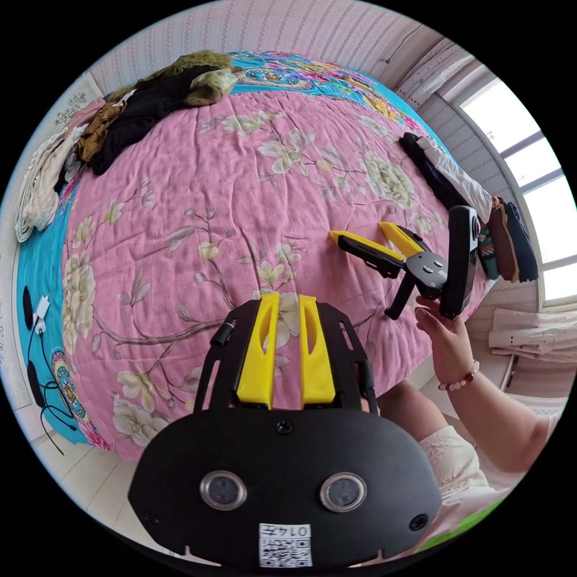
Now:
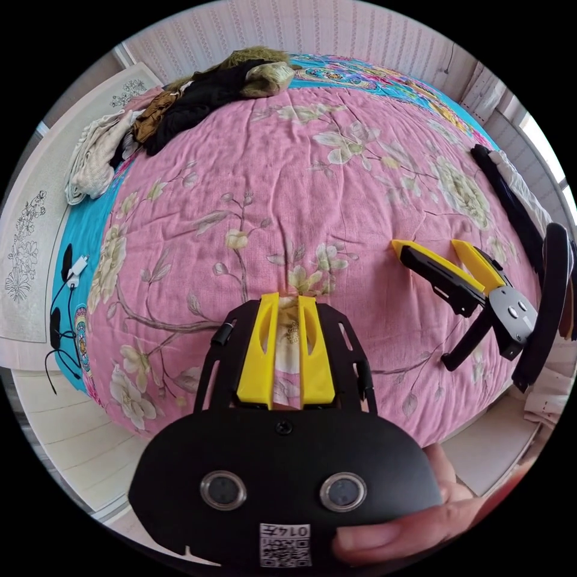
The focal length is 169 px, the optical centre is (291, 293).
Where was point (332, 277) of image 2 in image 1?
[292, 267]
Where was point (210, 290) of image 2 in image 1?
[196, 297]
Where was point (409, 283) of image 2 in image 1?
[347, 262]
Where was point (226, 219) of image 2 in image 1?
[195, 234]
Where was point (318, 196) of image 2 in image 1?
[269, 205]
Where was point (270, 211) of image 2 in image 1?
[232, 222]
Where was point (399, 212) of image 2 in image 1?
[334, 208]
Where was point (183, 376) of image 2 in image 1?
[188, 380]
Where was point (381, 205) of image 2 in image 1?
[318, 205]
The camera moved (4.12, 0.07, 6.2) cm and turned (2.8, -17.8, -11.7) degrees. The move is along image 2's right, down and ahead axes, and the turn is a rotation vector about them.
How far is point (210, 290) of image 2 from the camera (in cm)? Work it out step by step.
Match in image 1: (196, 297)
Lens distortion: too large to triangulate
Estimated depth ≈ 21.7 cm
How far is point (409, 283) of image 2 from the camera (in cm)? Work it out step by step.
Match in image 1: (347, 262)
Lens distortion: too large to triangulate
Estimated depth ≈ 21.1 cm
